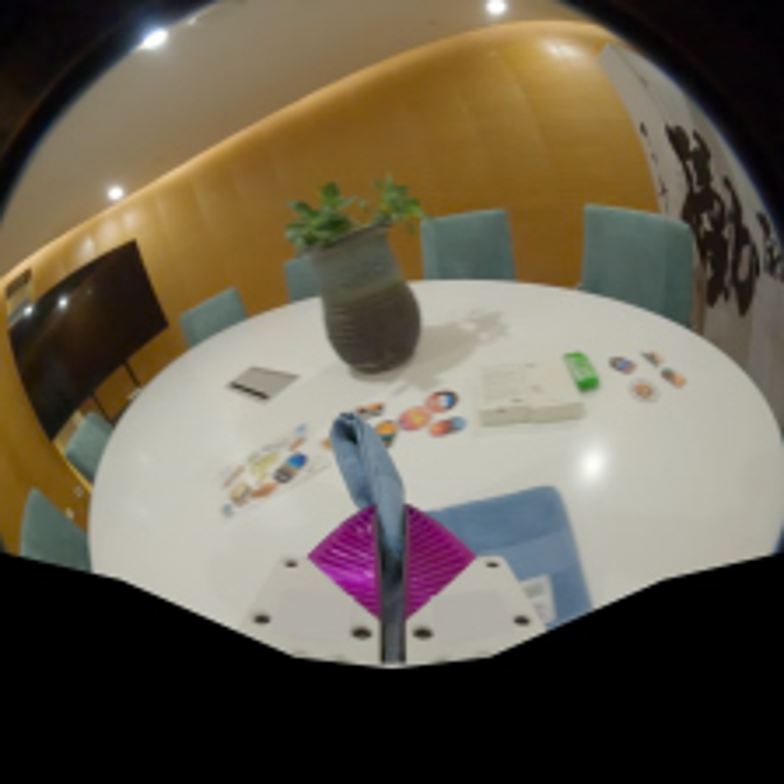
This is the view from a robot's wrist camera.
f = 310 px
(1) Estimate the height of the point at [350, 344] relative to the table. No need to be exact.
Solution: 4 inches
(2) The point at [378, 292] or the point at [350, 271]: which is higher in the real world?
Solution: the point at [350, 271]
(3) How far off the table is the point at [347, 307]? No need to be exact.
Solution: 6 inches
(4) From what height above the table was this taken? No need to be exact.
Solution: 12 inches
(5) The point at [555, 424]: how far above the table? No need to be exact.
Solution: 0 inches
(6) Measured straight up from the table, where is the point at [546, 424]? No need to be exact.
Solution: 0 inches
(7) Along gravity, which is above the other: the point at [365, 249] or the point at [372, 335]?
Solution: the point at [365, 249]
